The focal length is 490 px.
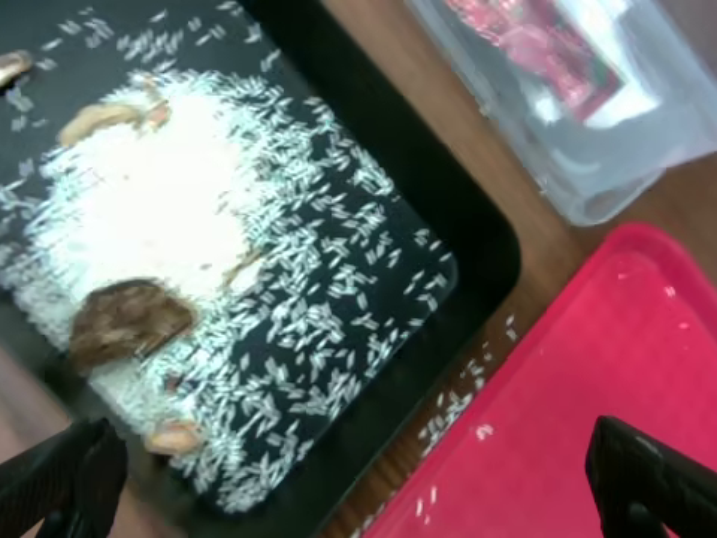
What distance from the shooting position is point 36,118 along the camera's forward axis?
20.2 cm

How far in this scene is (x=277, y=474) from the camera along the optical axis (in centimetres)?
20.5

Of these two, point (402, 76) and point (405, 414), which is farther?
point (402, 76)

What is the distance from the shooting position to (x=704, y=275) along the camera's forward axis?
0.324 meters

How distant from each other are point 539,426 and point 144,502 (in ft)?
0.641

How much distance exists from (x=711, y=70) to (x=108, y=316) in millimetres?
417

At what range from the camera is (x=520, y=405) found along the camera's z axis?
0.848ft

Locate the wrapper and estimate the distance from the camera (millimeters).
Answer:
[534,44], 294 millimeters

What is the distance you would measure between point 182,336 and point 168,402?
2.7 cm

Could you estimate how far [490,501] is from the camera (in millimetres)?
238

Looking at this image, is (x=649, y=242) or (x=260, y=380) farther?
(x=649, y=242)

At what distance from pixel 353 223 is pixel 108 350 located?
0.408ft

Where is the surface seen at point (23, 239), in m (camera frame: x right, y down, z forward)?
(-0.132, -0.012, 0.189)

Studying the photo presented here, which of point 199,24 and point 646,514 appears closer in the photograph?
point 646,514

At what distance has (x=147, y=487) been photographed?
0.597 feet

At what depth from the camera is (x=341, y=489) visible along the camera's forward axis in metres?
0.180

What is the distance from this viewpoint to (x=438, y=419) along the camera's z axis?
0.242 meters

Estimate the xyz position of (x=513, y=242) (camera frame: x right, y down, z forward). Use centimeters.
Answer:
(7.4, -1.2, 23.2)
